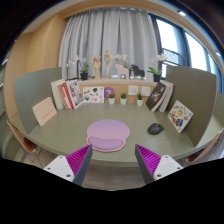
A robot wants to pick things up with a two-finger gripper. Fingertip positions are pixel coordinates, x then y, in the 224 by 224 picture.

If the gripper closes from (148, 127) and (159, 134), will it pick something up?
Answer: Yes

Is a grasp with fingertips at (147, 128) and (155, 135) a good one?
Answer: Yes

